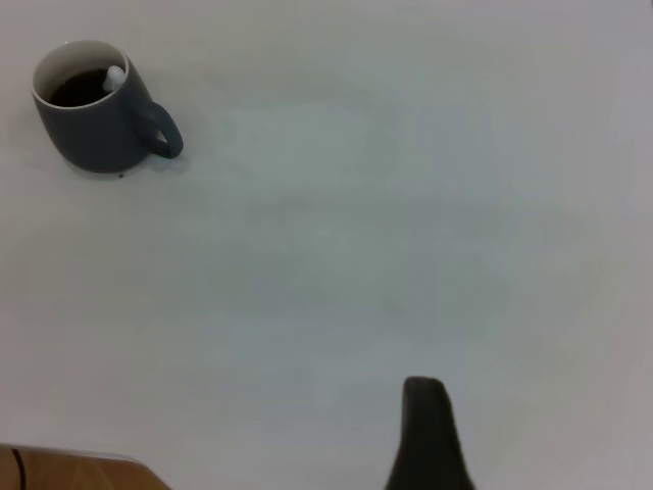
Checking the spoon seen at (115, 76) against the point at (275, 467), the farther from the camera turns out to be the spoon seen at (115, 76).
The point at (433, 184) and the point at (454, 401) differ in depth, and the closer of them is the point at (454, 401).
From where the picture was taken, the cup seen at (97, 133) is about 52.3 cm away.
The range from the camera to the point at (535, 385) is 48.0 cm.
In camera coordinates, the point at (220, 421) has a depth of 46.3 cm.
The distance from the spoon seen at (115, 76) to the cup seen at (97, 133) is 5.0 cm.
